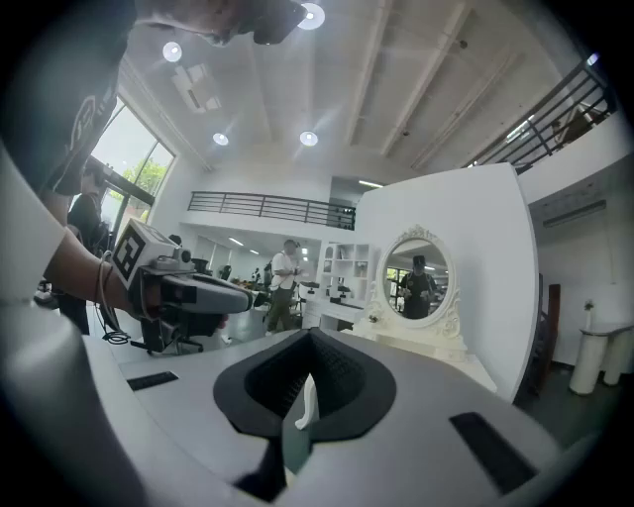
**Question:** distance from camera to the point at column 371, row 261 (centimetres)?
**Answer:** 250

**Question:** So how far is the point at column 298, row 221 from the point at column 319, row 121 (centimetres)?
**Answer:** 327

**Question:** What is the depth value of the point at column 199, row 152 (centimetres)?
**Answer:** 416

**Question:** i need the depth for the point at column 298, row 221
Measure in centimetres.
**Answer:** 446

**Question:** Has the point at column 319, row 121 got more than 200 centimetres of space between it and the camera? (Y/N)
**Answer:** Y

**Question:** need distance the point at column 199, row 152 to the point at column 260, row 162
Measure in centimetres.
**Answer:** 243

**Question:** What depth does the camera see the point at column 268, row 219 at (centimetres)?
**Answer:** 444

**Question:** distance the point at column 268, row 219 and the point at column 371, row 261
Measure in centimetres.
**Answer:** 330

